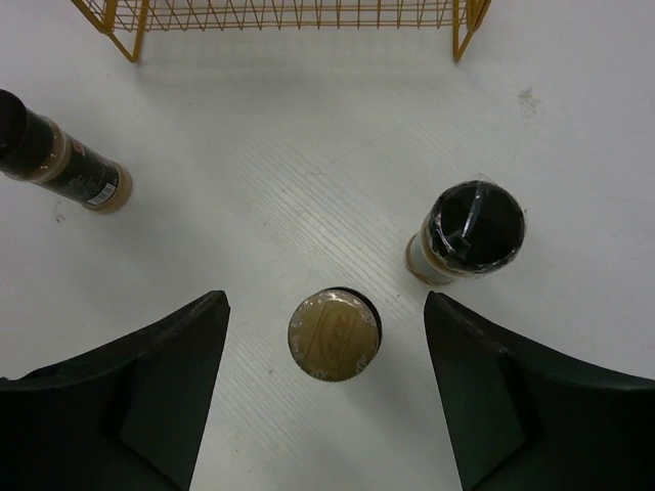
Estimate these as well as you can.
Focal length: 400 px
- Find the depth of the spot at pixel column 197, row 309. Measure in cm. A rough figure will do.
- 12cm.
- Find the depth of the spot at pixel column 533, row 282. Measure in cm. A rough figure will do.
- 27cm.
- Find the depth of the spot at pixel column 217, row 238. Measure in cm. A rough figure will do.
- 29cm.
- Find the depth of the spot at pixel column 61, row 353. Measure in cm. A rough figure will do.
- 28cm.
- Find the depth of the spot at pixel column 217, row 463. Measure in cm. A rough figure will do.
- 26cm.
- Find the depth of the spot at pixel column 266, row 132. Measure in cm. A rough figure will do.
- 30cm.
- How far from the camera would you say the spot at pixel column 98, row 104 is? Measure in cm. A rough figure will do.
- 31cm.
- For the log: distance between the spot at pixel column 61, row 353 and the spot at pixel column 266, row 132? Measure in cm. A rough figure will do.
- 21cm.
